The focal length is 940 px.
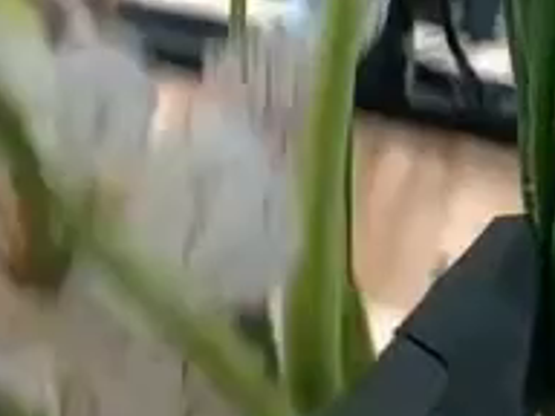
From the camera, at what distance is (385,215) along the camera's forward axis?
554 mm

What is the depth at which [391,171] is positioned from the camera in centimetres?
59.3

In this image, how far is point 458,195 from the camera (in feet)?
1.906

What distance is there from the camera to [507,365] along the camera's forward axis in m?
0.069

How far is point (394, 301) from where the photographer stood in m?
0.486

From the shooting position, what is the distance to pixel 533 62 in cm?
9.0

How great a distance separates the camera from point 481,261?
90mm

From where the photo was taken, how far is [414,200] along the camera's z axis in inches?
22.42
